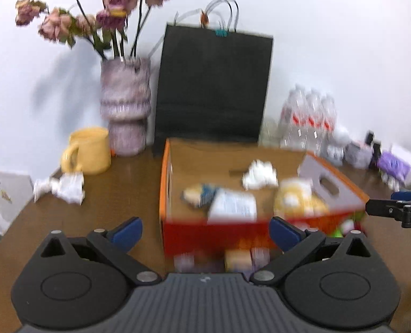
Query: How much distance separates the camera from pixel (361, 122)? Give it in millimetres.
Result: 609
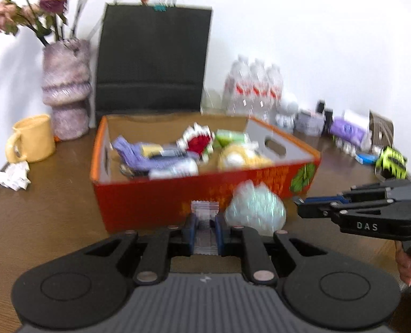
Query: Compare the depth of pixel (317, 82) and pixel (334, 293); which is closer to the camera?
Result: pixel (334, 293)
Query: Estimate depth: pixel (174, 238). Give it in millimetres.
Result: 96
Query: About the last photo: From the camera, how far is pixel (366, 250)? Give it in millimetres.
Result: 202
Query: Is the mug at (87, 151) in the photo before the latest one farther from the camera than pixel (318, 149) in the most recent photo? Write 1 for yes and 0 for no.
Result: 0
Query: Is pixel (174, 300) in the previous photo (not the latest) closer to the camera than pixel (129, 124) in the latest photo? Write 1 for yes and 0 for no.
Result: 1
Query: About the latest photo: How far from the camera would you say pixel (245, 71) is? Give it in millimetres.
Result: 541
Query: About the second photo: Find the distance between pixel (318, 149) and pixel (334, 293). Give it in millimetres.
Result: 608
